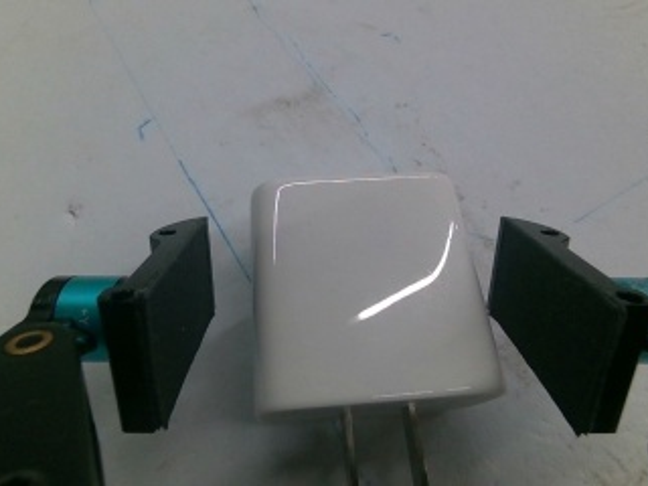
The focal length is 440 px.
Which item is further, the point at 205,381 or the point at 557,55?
the point at 557,55

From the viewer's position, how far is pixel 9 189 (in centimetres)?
12.3

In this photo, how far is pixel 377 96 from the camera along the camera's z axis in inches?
5.86

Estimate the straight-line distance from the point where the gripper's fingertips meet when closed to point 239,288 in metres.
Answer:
0.029

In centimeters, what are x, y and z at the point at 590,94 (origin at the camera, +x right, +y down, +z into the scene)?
(9.4, -5.2, 15.6)

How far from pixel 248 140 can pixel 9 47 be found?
0.094m

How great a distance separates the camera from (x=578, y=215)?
132mm

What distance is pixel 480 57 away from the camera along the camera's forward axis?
16.1 cm

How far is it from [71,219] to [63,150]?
0.025 metres

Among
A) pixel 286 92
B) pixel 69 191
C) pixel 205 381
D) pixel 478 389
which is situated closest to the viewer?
pixel 478 389

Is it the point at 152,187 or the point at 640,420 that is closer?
the point at 640,420

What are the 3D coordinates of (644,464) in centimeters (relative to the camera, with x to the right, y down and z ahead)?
(7.3, 5.1, 10.1)

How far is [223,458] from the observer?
3.79 inches

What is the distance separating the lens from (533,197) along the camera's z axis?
0.134 meters

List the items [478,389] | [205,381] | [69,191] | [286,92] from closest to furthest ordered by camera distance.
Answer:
[478,389]
[205,381]
[69,191]
[286,92]

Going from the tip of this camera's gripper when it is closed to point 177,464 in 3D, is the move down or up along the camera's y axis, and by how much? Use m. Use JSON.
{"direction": "down", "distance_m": 0.041}

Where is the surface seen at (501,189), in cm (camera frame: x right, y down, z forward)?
(5.4, -1.6, 13.4)

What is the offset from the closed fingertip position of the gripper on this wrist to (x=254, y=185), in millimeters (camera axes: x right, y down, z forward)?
(-28, -24, 15)

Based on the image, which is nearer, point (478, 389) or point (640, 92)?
point (478, 389)

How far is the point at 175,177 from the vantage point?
0.129 m

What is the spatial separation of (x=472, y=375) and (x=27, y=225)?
11.9cm

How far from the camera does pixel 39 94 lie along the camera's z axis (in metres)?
0.140

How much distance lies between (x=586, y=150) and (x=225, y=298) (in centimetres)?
12.3

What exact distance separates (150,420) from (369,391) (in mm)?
35

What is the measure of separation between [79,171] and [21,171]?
17 millimetres

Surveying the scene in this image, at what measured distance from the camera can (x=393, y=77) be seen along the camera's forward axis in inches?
6.04

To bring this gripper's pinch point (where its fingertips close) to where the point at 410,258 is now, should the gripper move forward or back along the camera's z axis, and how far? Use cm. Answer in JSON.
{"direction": "back", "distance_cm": 2.9}
